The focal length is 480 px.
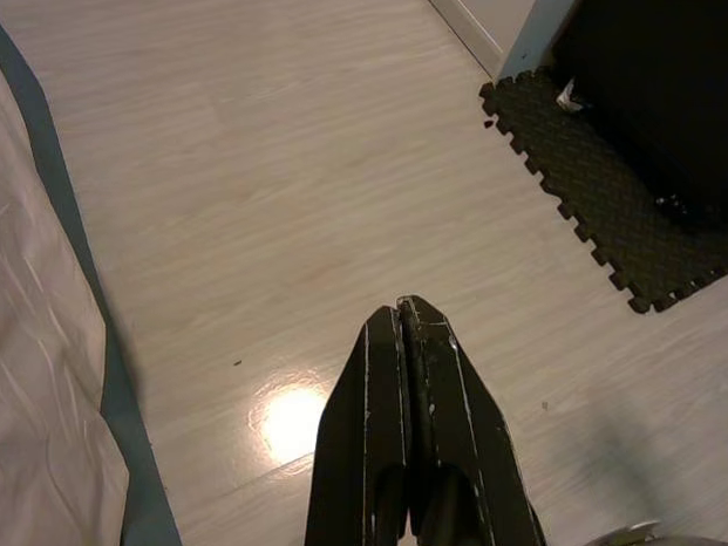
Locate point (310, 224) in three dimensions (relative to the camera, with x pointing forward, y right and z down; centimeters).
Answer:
(86.5, -9.8, -8.9)

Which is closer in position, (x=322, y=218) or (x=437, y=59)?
(x=322, y=218)

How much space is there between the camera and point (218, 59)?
39.17 inches

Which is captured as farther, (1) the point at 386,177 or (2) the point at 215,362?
(1) the point at 386,177

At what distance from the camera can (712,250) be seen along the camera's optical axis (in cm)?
91.2

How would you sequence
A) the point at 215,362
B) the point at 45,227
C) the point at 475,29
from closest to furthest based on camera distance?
the point at 45,227 → the point at 215,362 → the point at 475,29

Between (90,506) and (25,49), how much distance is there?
3.162 feet

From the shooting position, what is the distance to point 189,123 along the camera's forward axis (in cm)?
92.3

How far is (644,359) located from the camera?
0.83 metres

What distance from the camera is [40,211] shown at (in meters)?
0.51

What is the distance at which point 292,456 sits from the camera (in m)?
0.70

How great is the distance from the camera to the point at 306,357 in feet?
2.51

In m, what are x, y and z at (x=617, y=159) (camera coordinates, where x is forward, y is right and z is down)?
(0.972, 0.521, -0.233)

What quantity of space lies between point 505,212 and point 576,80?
338 millimetres

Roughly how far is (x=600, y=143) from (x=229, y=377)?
862 mm

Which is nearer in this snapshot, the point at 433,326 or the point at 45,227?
the point at 433,326

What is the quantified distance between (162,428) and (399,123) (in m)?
0.71

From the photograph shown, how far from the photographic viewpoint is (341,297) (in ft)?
2.68

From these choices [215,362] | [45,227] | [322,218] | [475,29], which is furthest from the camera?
[475,29]

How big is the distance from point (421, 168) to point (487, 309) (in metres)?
0.31

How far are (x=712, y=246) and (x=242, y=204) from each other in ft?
2.96

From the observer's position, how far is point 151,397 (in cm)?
71.2

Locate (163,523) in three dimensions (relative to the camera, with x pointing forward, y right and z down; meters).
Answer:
(0.597, -0.251, 0.314)
